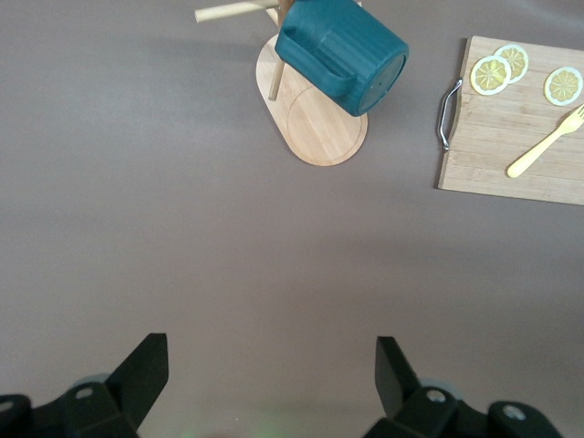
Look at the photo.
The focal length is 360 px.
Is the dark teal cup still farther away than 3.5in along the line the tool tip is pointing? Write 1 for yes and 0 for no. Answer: 1
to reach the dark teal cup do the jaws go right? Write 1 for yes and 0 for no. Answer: 1
